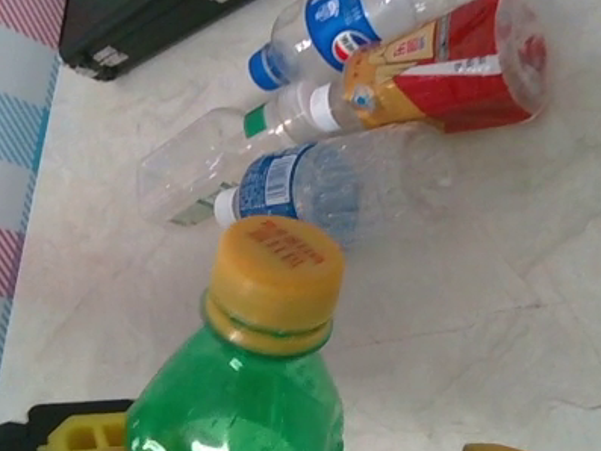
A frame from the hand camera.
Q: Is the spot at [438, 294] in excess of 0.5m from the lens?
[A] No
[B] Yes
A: [A]
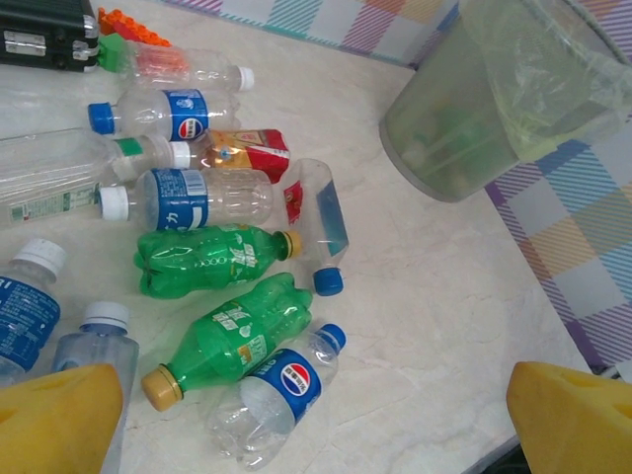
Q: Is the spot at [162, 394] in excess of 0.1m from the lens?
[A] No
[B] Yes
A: [B]
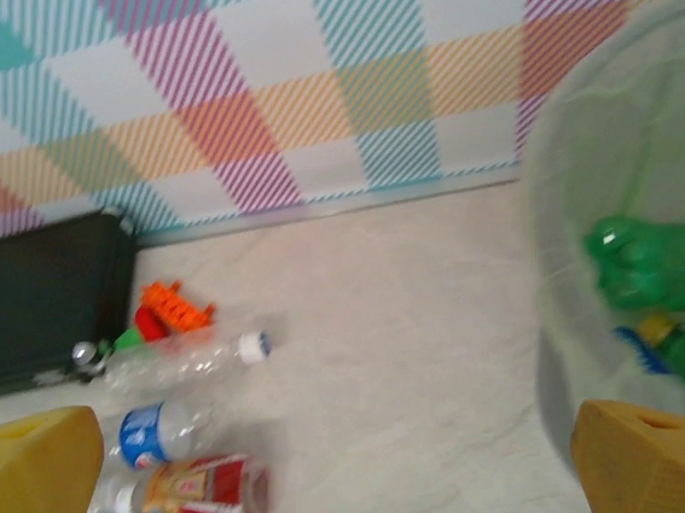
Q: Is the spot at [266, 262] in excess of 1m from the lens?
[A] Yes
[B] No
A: [B]
